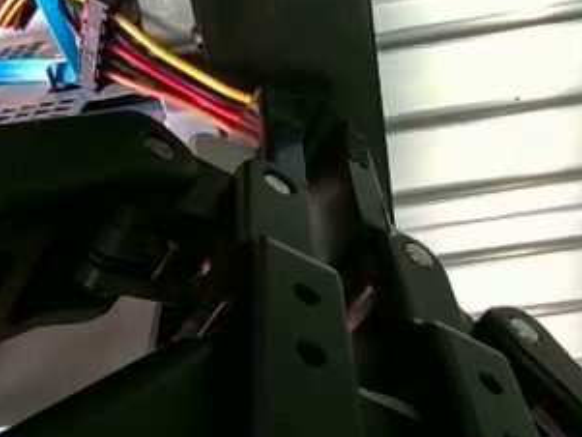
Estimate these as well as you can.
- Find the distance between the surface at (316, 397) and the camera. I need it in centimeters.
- Roughly 7.9 centimeters
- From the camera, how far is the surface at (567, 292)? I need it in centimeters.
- Roughly 41.0 centimeters
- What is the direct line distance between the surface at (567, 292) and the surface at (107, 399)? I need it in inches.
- Roughly 14.7 inches
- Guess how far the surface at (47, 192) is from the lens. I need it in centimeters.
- Roughly 9.2 centimeters
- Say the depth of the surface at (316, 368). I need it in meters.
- Roughly 0.083 meters
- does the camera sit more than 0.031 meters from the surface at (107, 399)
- Yes
